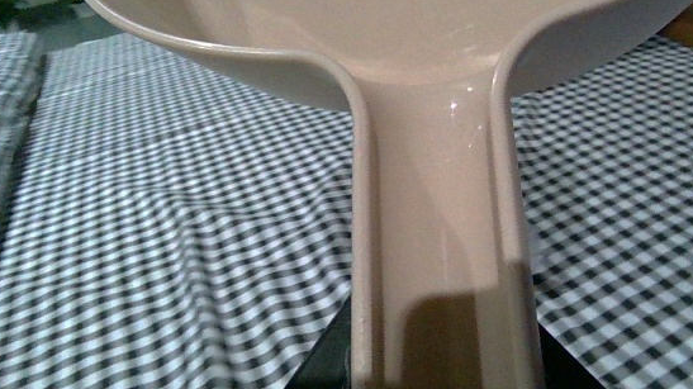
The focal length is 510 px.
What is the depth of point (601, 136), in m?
0.648
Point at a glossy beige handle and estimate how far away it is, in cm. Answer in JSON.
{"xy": [446, 361], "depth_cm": 8.0}
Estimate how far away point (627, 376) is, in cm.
36.4
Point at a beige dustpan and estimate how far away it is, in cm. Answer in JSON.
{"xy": [407, 12], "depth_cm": 16.9}
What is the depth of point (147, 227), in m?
0.568
